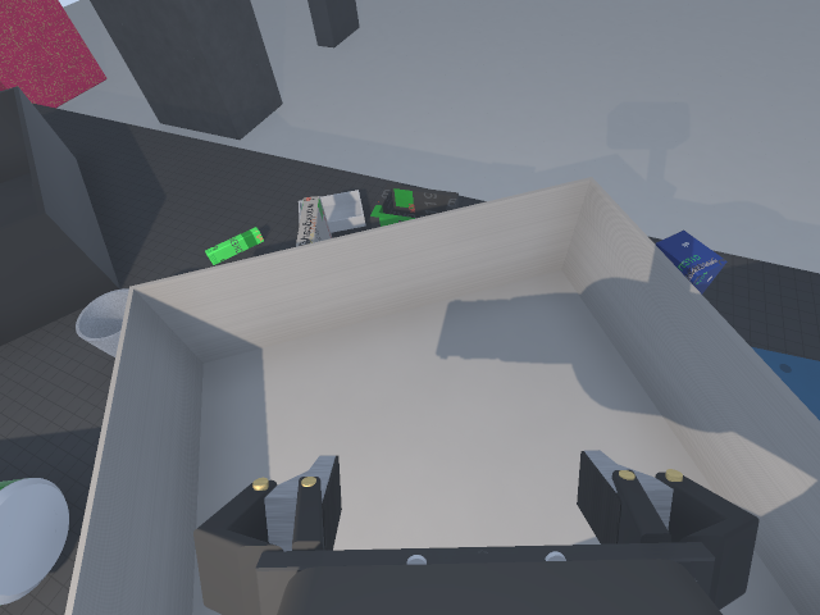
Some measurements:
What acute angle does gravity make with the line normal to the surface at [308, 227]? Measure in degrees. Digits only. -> 1
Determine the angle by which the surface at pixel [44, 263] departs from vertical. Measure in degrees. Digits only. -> 0
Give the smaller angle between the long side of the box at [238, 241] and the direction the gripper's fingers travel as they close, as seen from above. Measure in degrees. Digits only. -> 34
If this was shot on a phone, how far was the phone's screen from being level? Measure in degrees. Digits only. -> 38
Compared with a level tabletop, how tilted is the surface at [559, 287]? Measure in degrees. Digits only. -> 0
